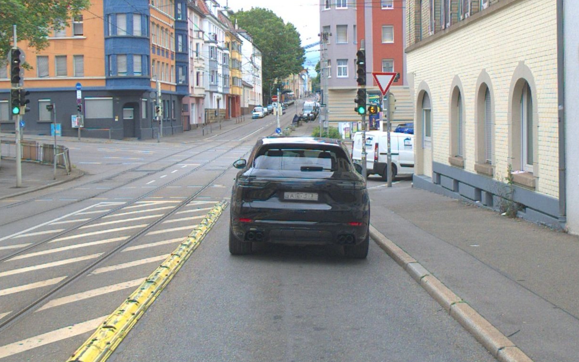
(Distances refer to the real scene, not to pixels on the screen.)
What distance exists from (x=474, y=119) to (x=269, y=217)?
9350mm

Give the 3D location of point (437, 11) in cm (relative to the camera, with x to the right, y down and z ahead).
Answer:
(423, -462, 2171)

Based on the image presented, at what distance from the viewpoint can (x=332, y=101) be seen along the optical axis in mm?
78544

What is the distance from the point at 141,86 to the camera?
216 feet

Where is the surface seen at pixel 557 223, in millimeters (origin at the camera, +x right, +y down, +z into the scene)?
(4380, 654, 12527)

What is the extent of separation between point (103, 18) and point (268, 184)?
59.5 metres

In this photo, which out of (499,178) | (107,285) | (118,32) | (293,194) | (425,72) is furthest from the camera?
(118,32)

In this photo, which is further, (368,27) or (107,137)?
(368,27)

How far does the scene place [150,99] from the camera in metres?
66.9

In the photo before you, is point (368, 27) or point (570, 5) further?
point (368, 27)

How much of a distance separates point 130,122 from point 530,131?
56.3m

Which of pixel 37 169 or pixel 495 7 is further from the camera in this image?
pixel 37 169

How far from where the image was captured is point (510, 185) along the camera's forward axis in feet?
48.7

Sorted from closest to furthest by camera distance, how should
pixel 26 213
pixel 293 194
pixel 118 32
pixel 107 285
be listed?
pixel 107 285
pixel 293 194
pixel 26 213
pixel 118 32

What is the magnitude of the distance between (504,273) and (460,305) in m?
1.97

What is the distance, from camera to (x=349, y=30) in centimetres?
7723

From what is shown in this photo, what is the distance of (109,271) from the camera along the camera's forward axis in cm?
944

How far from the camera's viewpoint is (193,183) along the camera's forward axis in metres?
27.0

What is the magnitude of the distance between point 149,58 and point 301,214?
59.8 m

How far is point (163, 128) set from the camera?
7634 cm

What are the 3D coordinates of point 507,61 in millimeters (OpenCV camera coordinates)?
(4370, -2289, 15222)

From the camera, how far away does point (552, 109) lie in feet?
41.8

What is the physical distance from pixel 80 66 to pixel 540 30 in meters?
58.4
